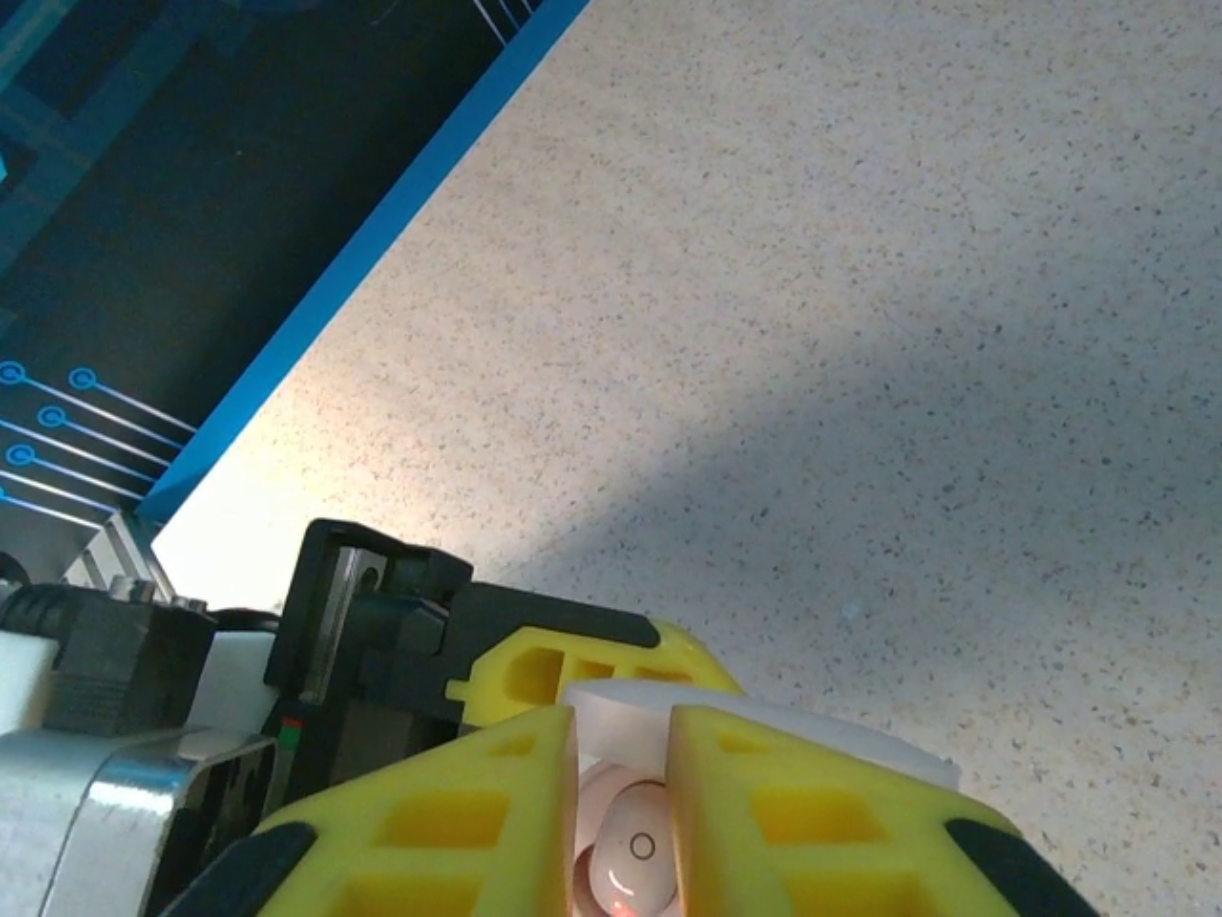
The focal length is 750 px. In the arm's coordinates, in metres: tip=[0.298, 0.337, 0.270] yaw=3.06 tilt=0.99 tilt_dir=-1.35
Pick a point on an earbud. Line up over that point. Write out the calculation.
Earbud: at (640, 856)
Where the gripper would land: (664, 754)
Offset right in the picture ~ -0.013 m
Offset up in the picture ~ -0.013 m
Picture right, in the arm's axes = (cos(yaw), sin(yaw)) = (cos(3.06), sin(3.06)) = (-0.997, 0.082)
Picture up, in the arm's axes = (-sin(yaw), cos(yaw)) = (-0.082, -0.997)
Move = offset right * picture right + offset up * picture up = -0.013 * (-0.997, 0.082) + (-0.013) * (-0.082, -0.997) = (0.014, 0.012) m
Goal = tip + move = (0.298, 0.337) + (0.014, 0.012) = (0.312, 0.349) m
Length of the move = sqrt(0.014**2 + 0.012**2) = 0.018 m
Lined up before moving (within 0.02 m)? 0.018 < 0.02, so yes
